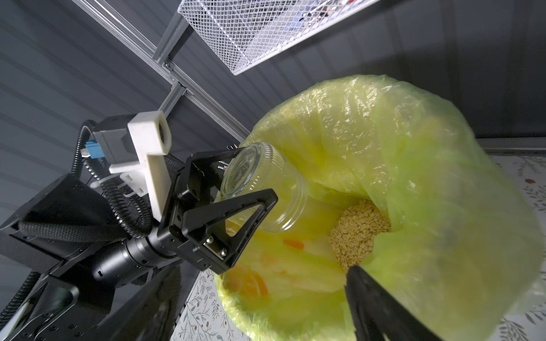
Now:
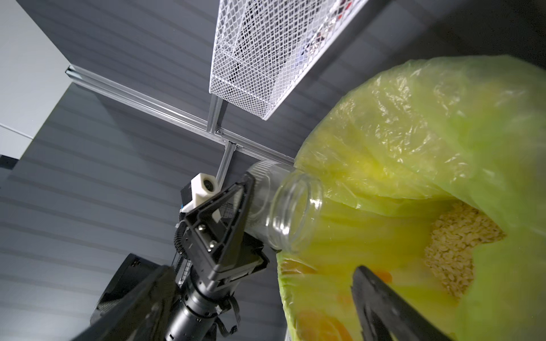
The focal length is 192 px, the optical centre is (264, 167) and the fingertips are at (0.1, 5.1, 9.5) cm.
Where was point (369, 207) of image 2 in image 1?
[304, 188]
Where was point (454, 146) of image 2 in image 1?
[385, 158]
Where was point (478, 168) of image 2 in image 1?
[404, 179]
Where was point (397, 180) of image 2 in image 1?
[332, 172]
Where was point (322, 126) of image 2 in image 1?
[290, 104]
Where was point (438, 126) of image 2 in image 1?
[382, 139]
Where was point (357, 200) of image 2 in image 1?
[296, 180]
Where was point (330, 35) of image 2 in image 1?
[335, 15]
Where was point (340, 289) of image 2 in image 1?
[264, 251]
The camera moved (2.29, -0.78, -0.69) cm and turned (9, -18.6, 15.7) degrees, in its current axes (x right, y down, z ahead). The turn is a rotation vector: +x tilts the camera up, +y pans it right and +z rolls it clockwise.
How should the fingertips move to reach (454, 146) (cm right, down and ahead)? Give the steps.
In image 1: (385, 158)
Lens distortion: small
Corrected for the turn = (385, 158) rotated by (-9, 18.6, -15.7) degrees = (491, 137)
Parallax in x = 491 - 454 = 37 px
Pixels from centre = 491 - 264 = 227 px
Depth = (focal length · move right - pixels from centre · move ahead) / parallax = (192 · 2.29 - 227 · (-0.69)) / 37 = (439.68 - (-156.63)) / 37 = 596.31 / 37 = 16.1 cm
Right of the camera ≈ 16.0 cm
Down from the camera ≈ -1.6 cm
From the fingertips = (right, down, depth) - fingertips = (16.0, -1.6, 16.1) - (0.1, 5.1, 9.5) = (15.9, -6.7, 6.6) cm
Between the fingers? no
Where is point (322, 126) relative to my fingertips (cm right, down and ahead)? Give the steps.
In image 1: (290, 104)
Lens distortion: small
Corrected for the turn = (290, 104) rotated by (-9, 18.6, -15.7) degrees = (340, 118)
Parallax in x = 340 - 322 = 18 px
Pixels from centre = 340 - 264 = 76 px
Depth = (focal length · move right - pixels from centre · move ahead) / parallax = (192 · 2.29 - 76 · (-0.69)) / 18 = (439.68 - (-52.44)) / 18 = 492.12 / 18 = 27.3 cm
Right of the camera ≈ 8.3 cm
Down from the camera ≈ -5.5 cm
From the fingertips = (right, down, depth) - fingertips = (8.3, -5.5, 27.3) - (0.1, 5.1, 9.5) = (8.2, -10.6, 17.8) cm
Between the fingers? no
